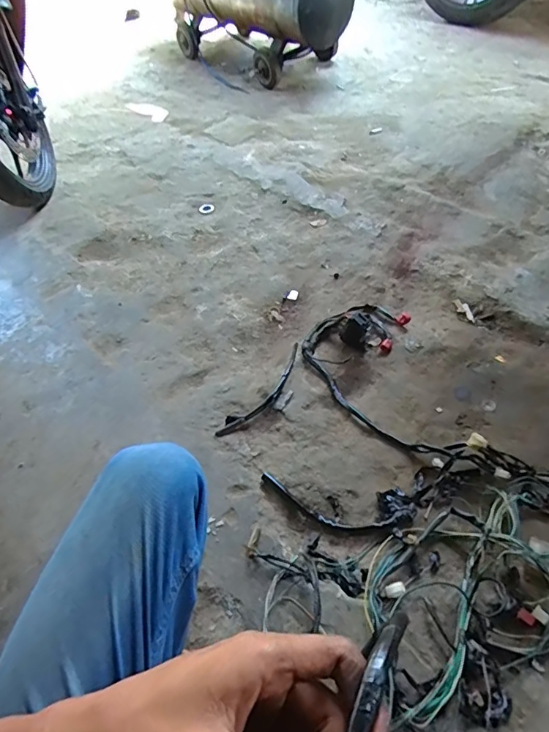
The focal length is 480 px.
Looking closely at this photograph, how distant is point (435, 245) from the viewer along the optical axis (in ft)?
4.170

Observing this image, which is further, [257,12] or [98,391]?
[257,12]

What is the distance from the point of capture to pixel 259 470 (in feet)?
2.861

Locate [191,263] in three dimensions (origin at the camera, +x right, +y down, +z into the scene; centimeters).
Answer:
(-22.3, -27.4, 129.0)

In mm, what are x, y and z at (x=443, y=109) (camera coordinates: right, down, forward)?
(615, -931, 1745)

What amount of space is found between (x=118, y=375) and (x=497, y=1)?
2.380m

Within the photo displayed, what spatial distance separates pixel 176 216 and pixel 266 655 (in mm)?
1384

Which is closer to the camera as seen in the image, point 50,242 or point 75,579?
point 75,579

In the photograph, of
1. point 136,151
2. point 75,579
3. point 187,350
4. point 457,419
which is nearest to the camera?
point 75,579

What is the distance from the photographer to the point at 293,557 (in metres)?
0.769

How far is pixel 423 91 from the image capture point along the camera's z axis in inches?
72.60

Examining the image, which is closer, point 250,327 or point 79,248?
point 250,327

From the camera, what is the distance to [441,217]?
1.357 meters

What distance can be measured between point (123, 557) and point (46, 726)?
193 mm

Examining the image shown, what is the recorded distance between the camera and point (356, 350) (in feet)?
3.489

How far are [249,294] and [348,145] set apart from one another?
0.818 meters

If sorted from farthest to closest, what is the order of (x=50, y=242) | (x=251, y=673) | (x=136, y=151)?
(x=136, y=151) → (x=50, y=242) → (x=251, y=673)

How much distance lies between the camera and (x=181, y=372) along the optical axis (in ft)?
3.426

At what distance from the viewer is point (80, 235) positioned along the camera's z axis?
139.7 cm

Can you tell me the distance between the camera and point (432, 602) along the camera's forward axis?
709mm

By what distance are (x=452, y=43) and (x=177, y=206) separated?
1.554m

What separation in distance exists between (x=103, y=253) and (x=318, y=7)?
47.00 inches

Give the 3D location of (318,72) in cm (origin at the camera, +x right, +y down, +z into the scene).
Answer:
(18.7, -126.1, 206.9)
